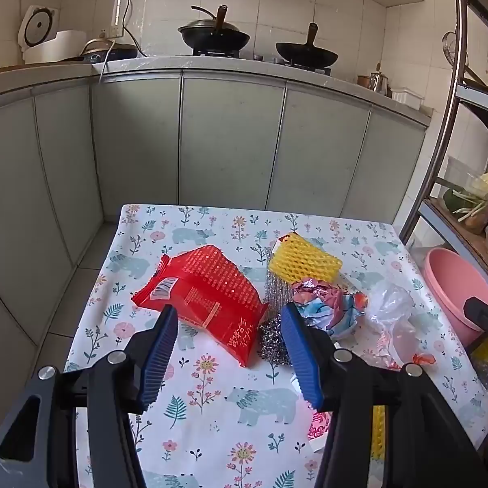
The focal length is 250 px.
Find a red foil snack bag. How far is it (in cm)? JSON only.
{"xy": [207, 288], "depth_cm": 22.3}
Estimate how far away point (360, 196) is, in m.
1.122
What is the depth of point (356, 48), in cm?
106.2
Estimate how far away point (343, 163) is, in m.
1.010
